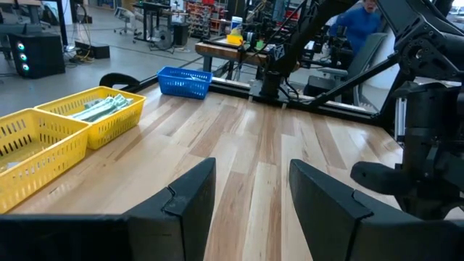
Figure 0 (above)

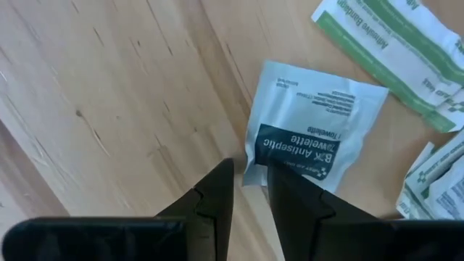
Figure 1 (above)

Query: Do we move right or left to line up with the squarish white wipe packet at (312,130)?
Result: right
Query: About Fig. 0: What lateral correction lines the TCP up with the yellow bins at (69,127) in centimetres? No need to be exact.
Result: left by 26
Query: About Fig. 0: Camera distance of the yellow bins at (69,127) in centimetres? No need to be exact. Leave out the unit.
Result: 35
